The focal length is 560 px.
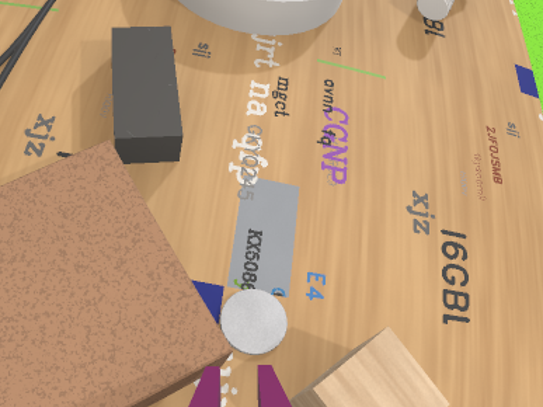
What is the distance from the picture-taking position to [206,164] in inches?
9.27

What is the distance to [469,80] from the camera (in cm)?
30.0

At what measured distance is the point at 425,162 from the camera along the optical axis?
0.864 ft

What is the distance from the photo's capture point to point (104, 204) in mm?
186

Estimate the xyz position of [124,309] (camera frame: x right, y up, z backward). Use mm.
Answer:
(-47, -34, -171)

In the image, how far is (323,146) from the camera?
0.832 feet

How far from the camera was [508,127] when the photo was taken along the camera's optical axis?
0.290m

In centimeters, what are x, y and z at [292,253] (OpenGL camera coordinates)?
(0.9, -2.0, -22.5)

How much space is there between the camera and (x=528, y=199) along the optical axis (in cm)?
26.9

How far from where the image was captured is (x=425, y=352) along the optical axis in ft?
0.714
